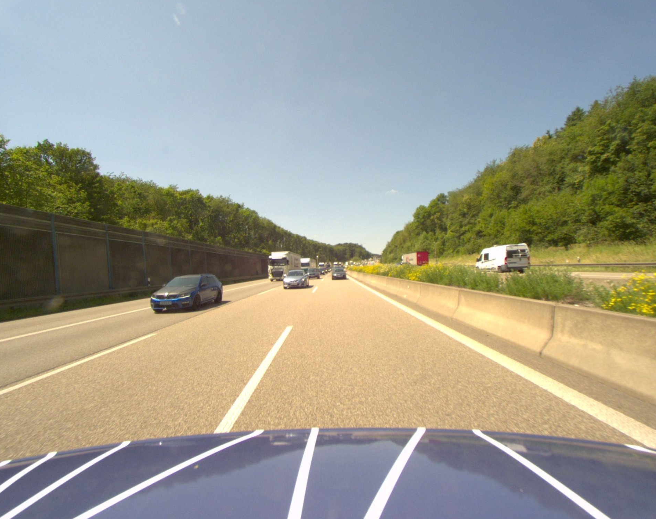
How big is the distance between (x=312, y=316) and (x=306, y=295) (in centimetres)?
803

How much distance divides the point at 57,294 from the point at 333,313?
15.1 m

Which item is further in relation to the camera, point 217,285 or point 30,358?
point 217,285

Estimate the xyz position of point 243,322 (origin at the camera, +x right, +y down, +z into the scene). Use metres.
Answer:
(-2.70, 2.02, 9.80)

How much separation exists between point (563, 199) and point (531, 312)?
156ft

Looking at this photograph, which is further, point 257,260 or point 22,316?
point 257,260

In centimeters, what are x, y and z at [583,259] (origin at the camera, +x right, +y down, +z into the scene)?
(2447, 9, 3133)

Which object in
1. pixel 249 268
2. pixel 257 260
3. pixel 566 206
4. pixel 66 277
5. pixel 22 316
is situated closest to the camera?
pixel 22 316

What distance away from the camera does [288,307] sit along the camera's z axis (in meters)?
13.1

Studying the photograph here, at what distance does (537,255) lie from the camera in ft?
79.2

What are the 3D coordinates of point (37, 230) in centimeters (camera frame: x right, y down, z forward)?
(-1451, -143, 1517)

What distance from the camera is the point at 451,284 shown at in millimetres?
11223

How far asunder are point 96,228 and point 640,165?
48056 mm

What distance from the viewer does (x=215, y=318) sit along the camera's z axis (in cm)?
1094

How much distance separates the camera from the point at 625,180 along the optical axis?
1372 inches

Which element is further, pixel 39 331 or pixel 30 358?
pixel 39 331

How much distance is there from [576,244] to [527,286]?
125 ft

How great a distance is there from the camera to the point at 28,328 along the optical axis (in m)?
10.3

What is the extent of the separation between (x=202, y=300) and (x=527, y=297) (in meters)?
11.5

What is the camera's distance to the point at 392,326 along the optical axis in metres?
8.45

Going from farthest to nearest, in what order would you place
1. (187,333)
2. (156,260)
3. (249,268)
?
(249,268)
(156,260)
(187,333)

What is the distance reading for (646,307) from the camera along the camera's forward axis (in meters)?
4.11

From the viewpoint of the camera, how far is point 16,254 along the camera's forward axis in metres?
13.9
